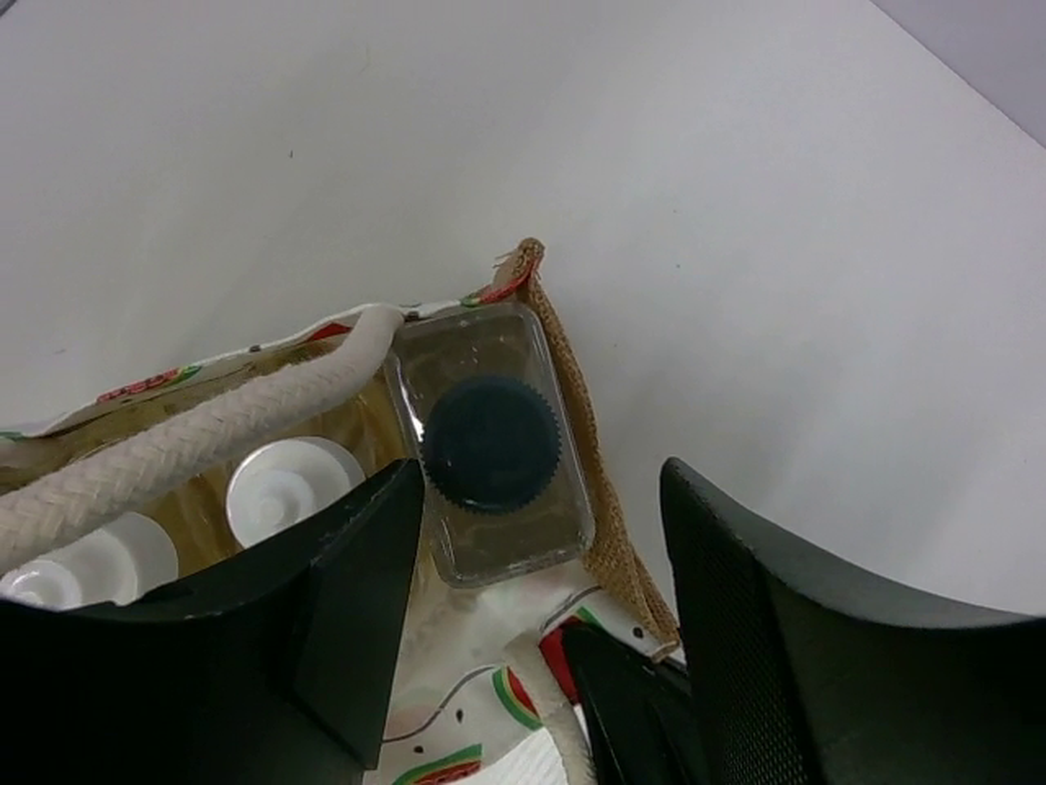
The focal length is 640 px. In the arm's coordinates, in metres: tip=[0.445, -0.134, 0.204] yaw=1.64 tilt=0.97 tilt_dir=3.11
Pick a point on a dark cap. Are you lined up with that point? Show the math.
Dark cap: at (492, 444)
Spot straight below the gripper: (534, 475)
Gap right in the picture ≈ -0.010 m
Gap up in the picture ≈ 0.008 m
Picture right, in the arm's axes = (cos(yaw), sin(yaw)) = (cos(1.64), sin(1.64)) = (-0.069, 0.998)
Picture up, in the arm's axes = (-sin(yaw), cos(yaw)) = (-0.998, -0.069)
Move = gap right × picture right + gap up × picture up = -0.010 × (-0.069, 0.998) + 0.008 × (-0.998, -0.069) = (-0.007, -0.011) m
Target = tip + move = (0.445, -0.134) + (-0.007, -0.011) = (0.438, -0.145) m
Length of the move = √((-0.007)² + (-0.011)²) = 0.013 m
Lined up (within 0.02 m)? 0.013 < 0.02, so yes
